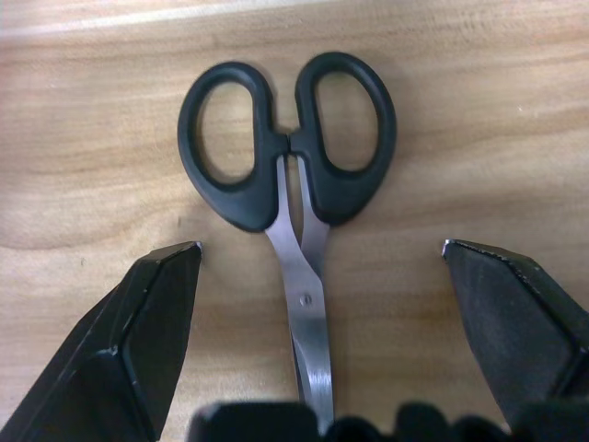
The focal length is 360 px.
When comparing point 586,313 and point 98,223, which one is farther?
point 98,223

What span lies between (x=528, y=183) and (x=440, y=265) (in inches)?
1.44

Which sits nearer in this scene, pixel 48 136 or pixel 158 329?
pixel 158 329

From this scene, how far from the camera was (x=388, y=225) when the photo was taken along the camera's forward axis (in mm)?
106

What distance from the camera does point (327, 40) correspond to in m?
0.12

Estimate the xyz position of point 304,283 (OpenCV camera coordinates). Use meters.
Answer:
(0.003, 0.017, 0.101)

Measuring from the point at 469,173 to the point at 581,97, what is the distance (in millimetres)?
43

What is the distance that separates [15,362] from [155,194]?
6.6cm

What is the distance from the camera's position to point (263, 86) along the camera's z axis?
0.363ft

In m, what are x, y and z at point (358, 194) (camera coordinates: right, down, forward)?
(0.018, -0.008, 0.102)

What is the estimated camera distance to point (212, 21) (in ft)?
0.39

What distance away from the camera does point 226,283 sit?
0.349ft

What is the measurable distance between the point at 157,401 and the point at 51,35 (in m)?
0.13

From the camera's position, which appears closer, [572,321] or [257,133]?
[572,321]

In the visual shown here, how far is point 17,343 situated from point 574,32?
0.20 metres

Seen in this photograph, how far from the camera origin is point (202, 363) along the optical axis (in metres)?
0.10

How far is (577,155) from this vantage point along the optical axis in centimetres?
10.7

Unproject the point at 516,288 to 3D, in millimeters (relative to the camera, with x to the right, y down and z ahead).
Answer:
(45, 13, 73)

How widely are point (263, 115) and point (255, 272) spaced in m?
0.05

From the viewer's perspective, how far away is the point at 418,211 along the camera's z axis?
106 mm

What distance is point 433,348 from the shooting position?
0.10 m
